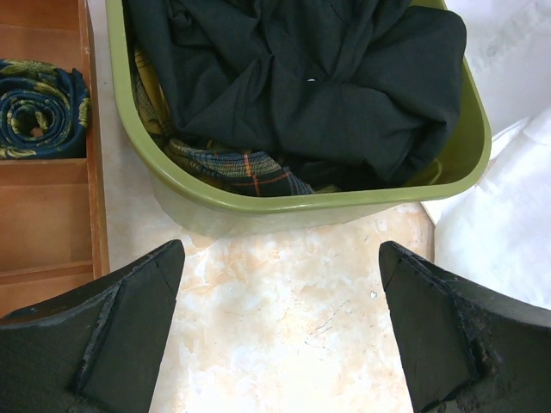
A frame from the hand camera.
How far into the scene is the black shirt @ (327,77), counting from the camera? Answer in centimetres. Round it. 24 centimetres
From the camera's point of view, is the spot at (157,223) or the spot at (512,368) farther away? the spot at (157,223)
In this picture, how far from the camera is the rolled dark patterned cloth @ (39,107)? Answer in centimetres. Round it. 28 centimetres
what depth is the spot at (152,101) at
Answer in centimetres. Round it. 20 centimetres
I'd like the distance from the camera to the spot at (285,331). Answer in centimetres. Round it. 34 centimetres
how far away is the spot at (285,331) from the black shirt @ (327,77)
Answer in centimetres. Round it. 24 centimetres
Let me know the depth of the spot at (263,163). Answer in centimetres. Round it. 20 centimetres
Quick one: the spot at (127,175) or the spot at (302,133), which is farther out from the camera? the spot at (127,175)
